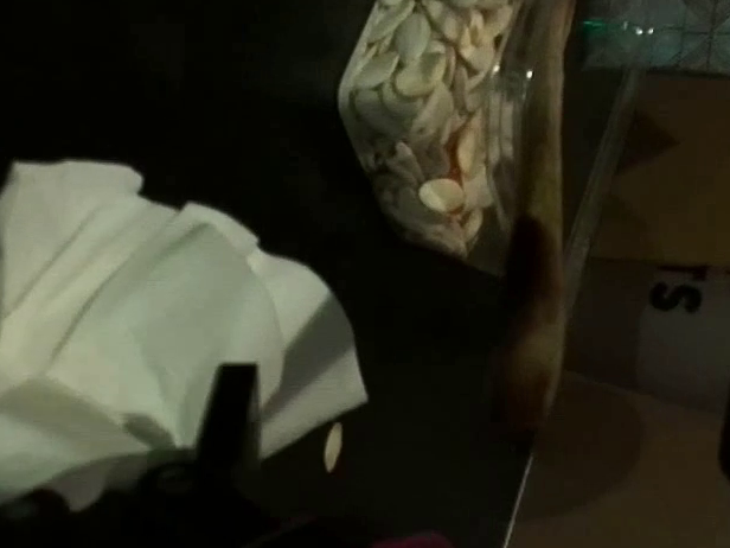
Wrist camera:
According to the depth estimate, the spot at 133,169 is 8 in from the camera.
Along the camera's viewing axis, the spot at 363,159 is 12 in out.
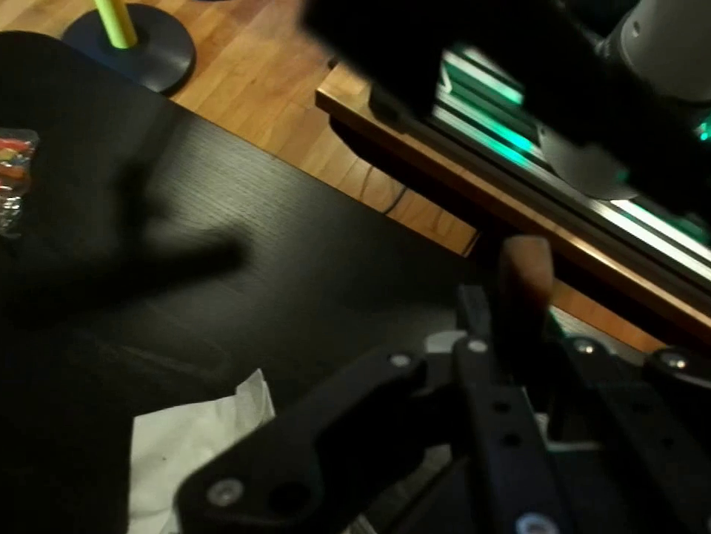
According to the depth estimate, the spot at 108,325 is 22 in from the camera.
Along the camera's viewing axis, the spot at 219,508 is 3 in out.
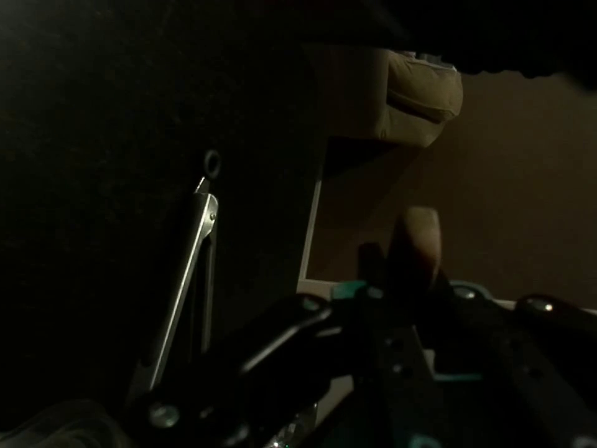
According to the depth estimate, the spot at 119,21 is 10 in from the camera.
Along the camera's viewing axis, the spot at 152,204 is 12 in out.
